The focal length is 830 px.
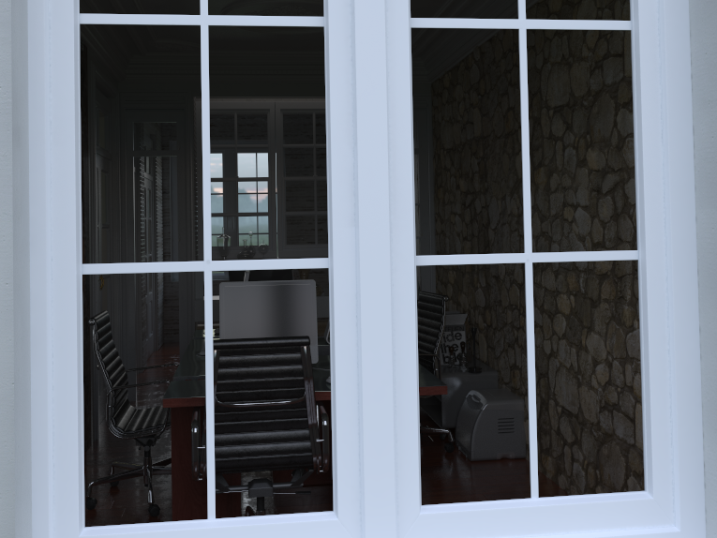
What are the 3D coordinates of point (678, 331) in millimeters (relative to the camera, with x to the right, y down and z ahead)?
(744, 144, 1954)

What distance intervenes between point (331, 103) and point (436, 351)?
369cm

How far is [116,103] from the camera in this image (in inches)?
277

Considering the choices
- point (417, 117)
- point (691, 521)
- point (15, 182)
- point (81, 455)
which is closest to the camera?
point (15, 182)

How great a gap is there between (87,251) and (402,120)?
4376mm

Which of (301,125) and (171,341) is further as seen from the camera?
(171,341)

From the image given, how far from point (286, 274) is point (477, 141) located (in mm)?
1755

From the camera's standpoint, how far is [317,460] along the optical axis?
367cm

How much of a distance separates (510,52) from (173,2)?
2251 millimetres

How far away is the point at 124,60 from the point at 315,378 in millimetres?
3886

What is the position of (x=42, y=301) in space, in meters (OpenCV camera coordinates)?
(-0.67, 0.07, 1.76)

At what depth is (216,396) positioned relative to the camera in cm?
356

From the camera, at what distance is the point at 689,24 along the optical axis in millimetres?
1923

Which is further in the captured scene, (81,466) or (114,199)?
(114,199)

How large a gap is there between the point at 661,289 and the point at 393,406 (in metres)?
0.69

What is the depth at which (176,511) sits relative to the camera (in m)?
4.17

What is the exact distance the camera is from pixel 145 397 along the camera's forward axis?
7.46 metres

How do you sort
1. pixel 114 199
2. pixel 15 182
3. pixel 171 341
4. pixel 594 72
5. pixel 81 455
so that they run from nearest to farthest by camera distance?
pixel 15 182, pixel 81 455, pixel 594 72, pixel 114 199, pixel 171 341

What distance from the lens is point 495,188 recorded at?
5.73 meters

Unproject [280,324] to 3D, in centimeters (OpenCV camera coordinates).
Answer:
(-39, 28, 417)

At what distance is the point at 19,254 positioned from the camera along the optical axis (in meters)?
1.67

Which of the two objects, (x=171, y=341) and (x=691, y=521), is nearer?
(x=691, y=521)

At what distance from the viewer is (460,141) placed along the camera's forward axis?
6637 mm
